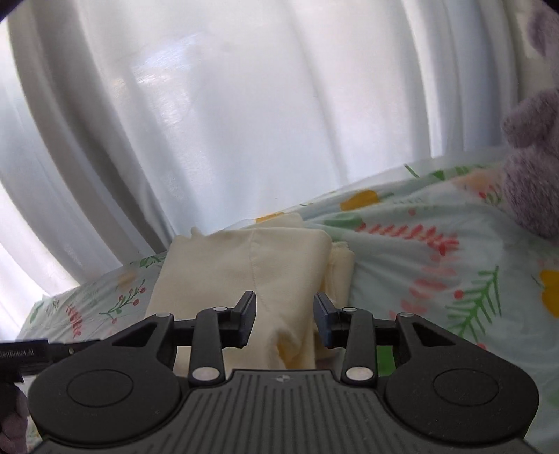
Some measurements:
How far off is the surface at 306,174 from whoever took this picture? Approx. 0.456 m.
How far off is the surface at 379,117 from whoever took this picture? Approx. 0.385 m.
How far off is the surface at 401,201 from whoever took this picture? Approx. 0.322 m.
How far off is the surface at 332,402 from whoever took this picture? Approx. 0.047 m.
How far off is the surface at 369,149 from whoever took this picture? Approx. 0.425 m.
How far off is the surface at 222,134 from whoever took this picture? Approx. 0.391 m.
